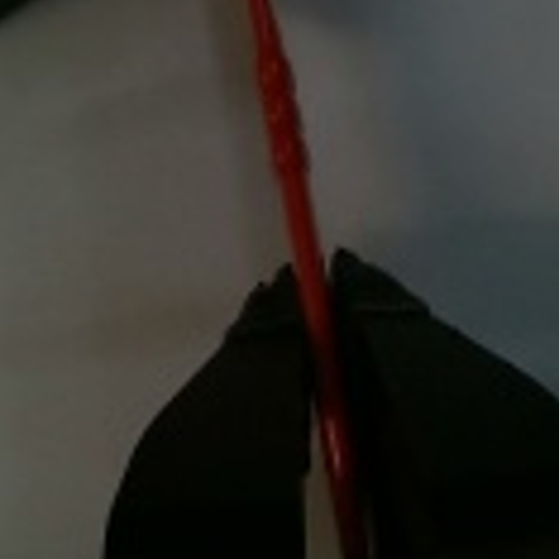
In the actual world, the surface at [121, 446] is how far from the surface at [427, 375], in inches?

3.9 inches

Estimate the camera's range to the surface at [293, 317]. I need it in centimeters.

11.3 centimeters

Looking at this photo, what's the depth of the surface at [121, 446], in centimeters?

17.5 centimeters

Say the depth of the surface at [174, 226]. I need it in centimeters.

16.8 centimeters

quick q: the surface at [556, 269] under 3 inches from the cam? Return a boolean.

False

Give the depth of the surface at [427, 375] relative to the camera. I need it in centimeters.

9.5 centimeters

